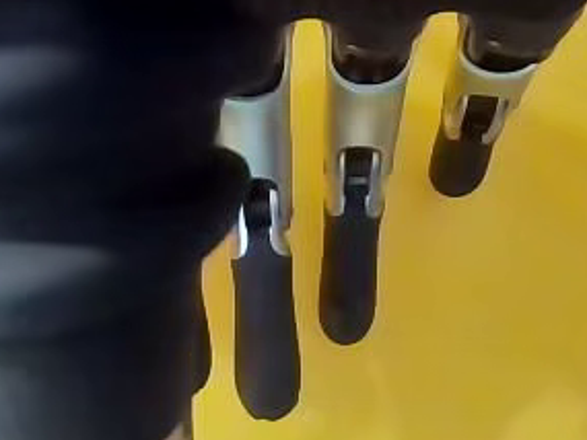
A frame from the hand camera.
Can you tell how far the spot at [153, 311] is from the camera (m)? That's 0.053 m.
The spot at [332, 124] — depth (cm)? Somewhere near 13.7 cm.
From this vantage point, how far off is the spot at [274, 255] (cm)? The camera is 13.2 cm from the spot at [274, 255].
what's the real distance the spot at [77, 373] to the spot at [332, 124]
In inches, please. Estimated: 3.8 in.
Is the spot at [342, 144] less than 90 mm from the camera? Nope.
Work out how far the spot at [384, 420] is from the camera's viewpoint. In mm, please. Somewhere near 168 mm.
